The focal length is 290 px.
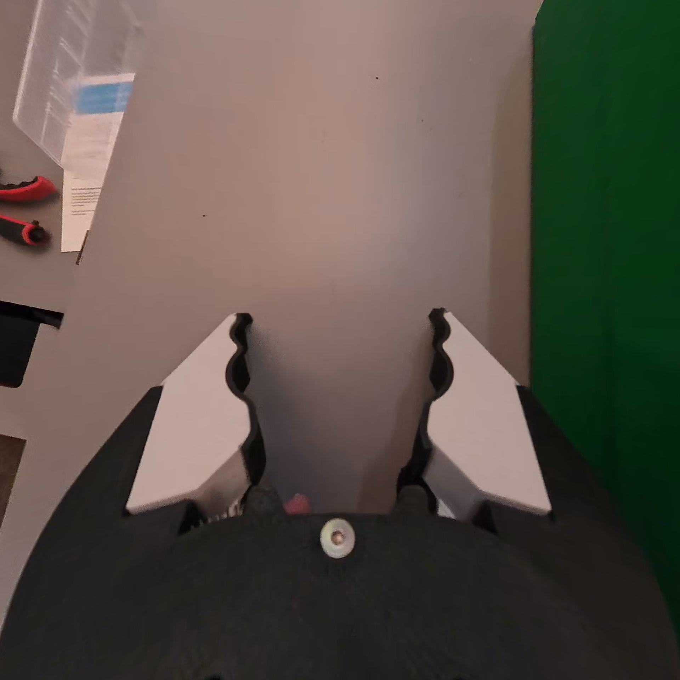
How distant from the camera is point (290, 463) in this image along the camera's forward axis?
0.468ft

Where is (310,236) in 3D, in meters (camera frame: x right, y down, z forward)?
(-0.016, -0.056, 0.154)

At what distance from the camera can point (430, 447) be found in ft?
0.22

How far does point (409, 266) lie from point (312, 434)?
0.329 feet

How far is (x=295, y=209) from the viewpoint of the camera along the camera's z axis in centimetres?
15.6

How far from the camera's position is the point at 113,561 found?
0.05m

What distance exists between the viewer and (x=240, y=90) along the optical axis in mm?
163

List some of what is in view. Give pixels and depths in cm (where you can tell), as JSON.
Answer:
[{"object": "clear plastic box", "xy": [73, 73]}, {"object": "green bin", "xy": [607, 257], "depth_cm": 10.0}, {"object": "bare grey table", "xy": [331, 184], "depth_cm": 15.7}]

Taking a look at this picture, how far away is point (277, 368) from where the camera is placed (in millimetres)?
146

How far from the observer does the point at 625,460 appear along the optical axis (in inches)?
3.44

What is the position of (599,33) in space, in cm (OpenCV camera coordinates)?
(10.1, -12.0, 11.1)

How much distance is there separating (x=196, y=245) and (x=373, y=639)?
169 millimetres

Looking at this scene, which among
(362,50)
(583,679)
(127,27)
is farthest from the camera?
(127,27)

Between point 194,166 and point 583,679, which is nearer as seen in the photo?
point 583,679

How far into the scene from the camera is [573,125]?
0.402 feet

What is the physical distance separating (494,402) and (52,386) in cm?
20.3

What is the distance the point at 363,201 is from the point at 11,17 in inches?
29.67

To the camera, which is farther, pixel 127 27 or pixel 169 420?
pixel 127 27
